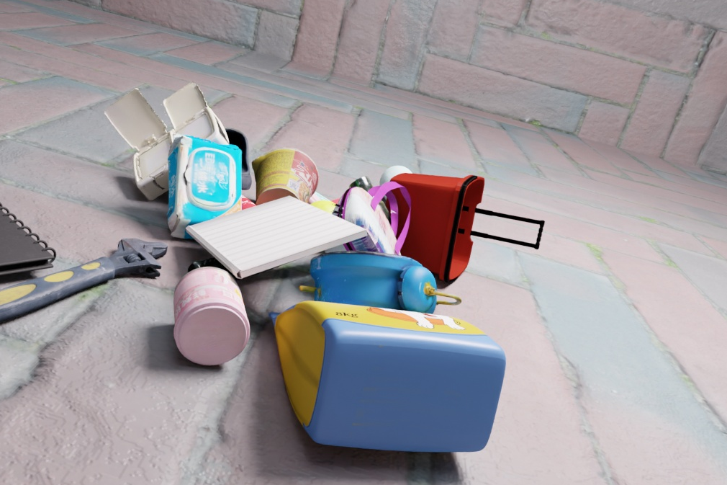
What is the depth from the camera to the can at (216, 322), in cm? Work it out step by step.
Opposite edges: (210, 266), (210, 365)
Real size across the line of sight ≈ 9.3 cm
Apparent size = 365 − 266 = 99 px
Focal length ≈ 660 px
Distance from the camera = focal length × real size / apparent size = 660 × 9.3 / 99 = 62.0 cm
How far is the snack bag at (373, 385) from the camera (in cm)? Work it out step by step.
Opposite edges: (280, 366), (502, 387)
Real size across the line of sight ≈ 20.5 cm
Apparent size = √((502 − 280)² + (387 − 366)²) = 223 px
Distance from the camera = focal length × real size / apparent size = 660 × 20.5 / 223 = 60.7 cm
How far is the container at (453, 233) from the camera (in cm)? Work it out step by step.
Opposite edges: (408, 228), (543, 228)
Real size across the line of sight ≈ 18.9 cm
Apparent size = 543 − 408 = 135 px
Distance from the camera = focal length × real size / apparent size = 660 × 18.9 / 135 = 92.4 cm
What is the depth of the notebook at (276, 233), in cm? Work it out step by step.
Opposite edges: (186, 228), (366, 235)
Real size across the line of sight ≈ 20.3 cm
Apparent size = √((366 − 186)² + (235 − 228)²) = 180 px
Distance from the camera = focal length × real size / apparent size = 660 × 20.3 / 180 = 74.4 cm
